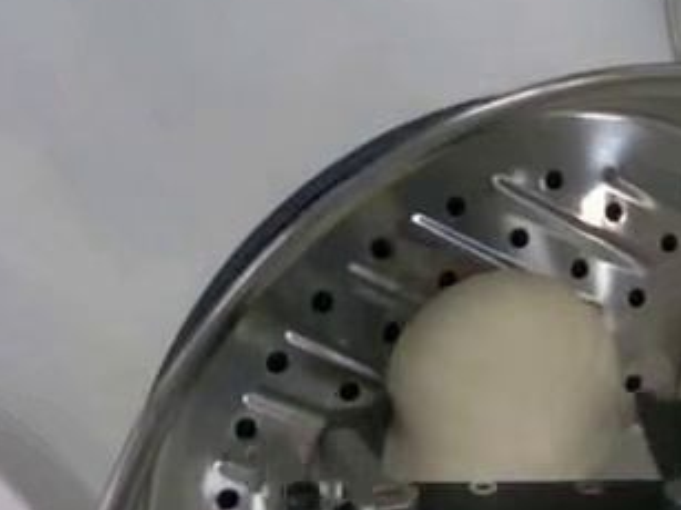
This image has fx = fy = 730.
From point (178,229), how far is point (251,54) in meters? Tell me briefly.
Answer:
The distance of point (178,229) from point (251,54) is about 0.092 metres.
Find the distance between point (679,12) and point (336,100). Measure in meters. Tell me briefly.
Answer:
The segment joining point (679,12) and point (336,100) has a length of 0.201 metres.
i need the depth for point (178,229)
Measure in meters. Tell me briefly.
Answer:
From where the picture was taken, point (178,229) is about 0.376 metres away.
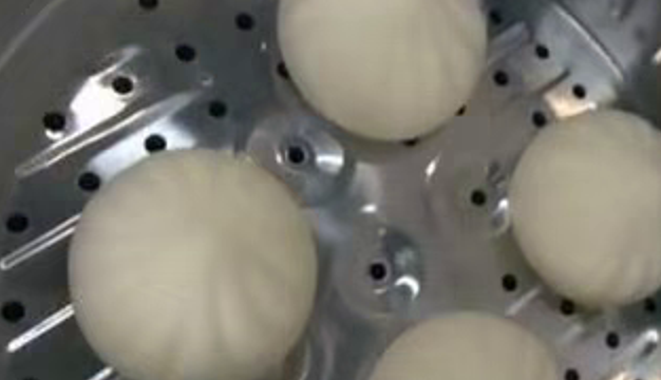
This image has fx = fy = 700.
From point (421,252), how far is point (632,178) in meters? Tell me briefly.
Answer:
The distance of point (421,252) from point (632,178) is about 0.082 metres.
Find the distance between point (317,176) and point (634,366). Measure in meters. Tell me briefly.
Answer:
The segment joining point (317,176) and point (634,366) has a length of 0.147 metres.
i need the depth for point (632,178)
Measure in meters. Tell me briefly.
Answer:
From where the picture was taken, point (632,178) is about 0.234 metres away.
